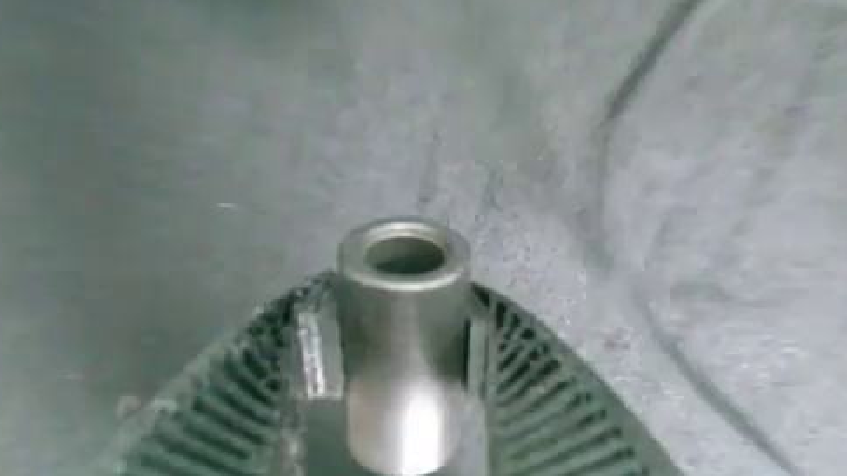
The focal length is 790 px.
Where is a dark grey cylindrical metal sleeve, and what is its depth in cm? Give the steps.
Pixel: (406, 287)
Edges: (343, 348), (466, 348)
Apparent size = 466 - 343 = 123 px
Actual size ≈ 1.9 cm
Distance = focal length * actual size / apparent size = 790 * 1.9 / 123 = 12.2 cm
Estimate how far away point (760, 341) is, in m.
0.218
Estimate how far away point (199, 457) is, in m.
0.088
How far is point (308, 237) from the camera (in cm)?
22.6
